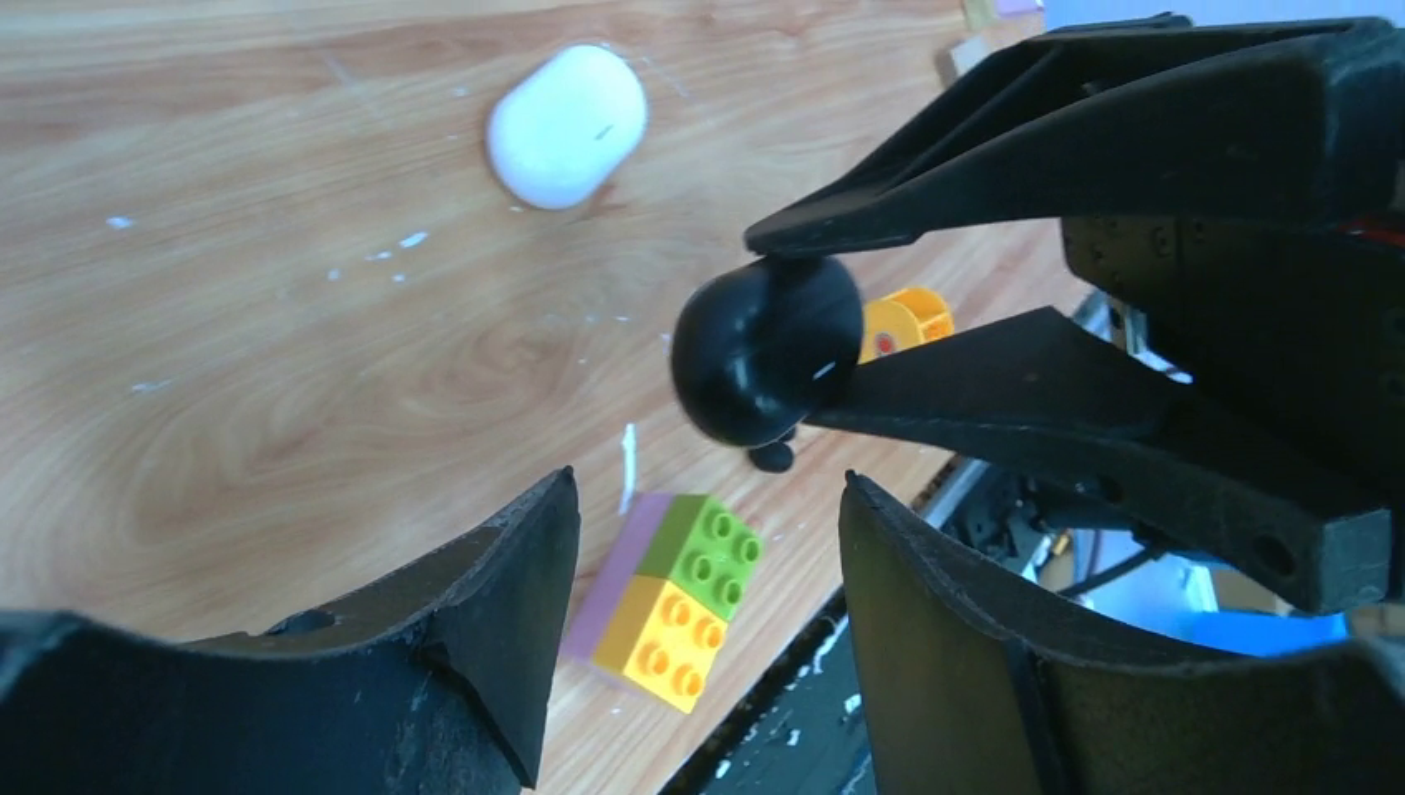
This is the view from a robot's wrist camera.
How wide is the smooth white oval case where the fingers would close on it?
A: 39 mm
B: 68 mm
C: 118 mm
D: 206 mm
A
